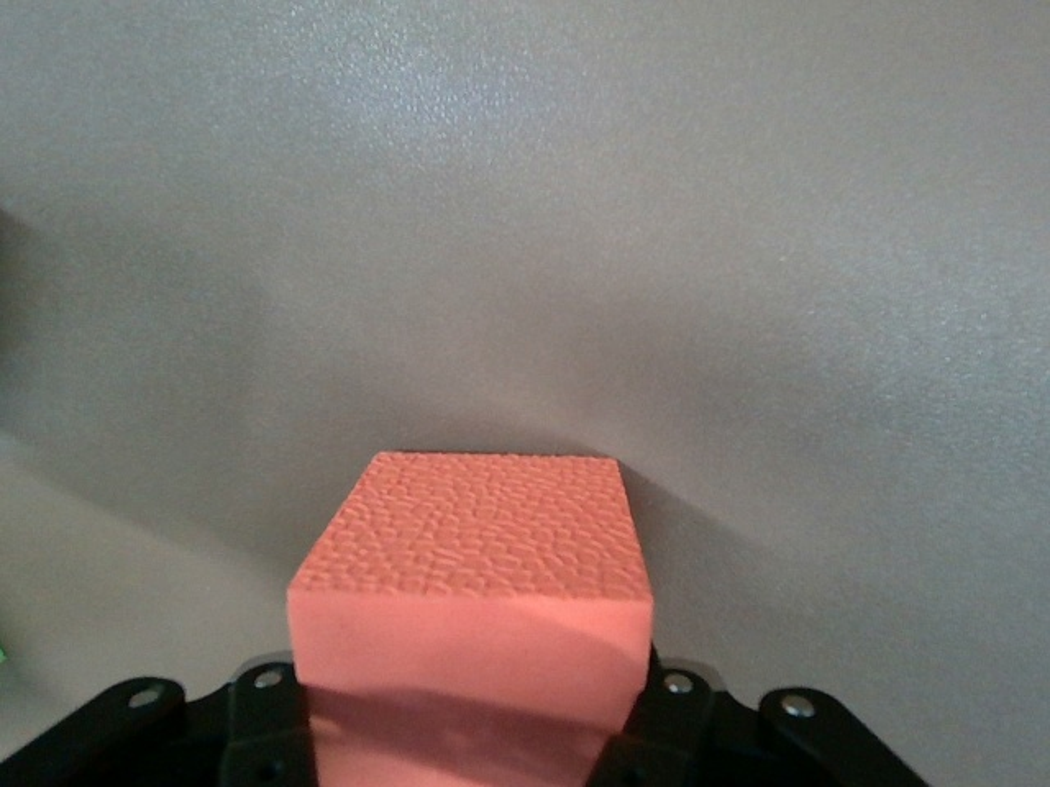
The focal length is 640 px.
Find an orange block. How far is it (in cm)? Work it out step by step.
Location: (471, 599)
Edge pixels: (289, 619), (650, 619)
Span in pixels = 650 - 289 = 361 px
True span ~ 6.0 cm
Depth = focal length * true span / span in pixels = 640 * 6.0 / 361 = 10.6 cm
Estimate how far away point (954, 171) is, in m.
0.131
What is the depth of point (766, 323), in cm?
14.4
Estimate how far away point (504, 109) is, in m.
0.140
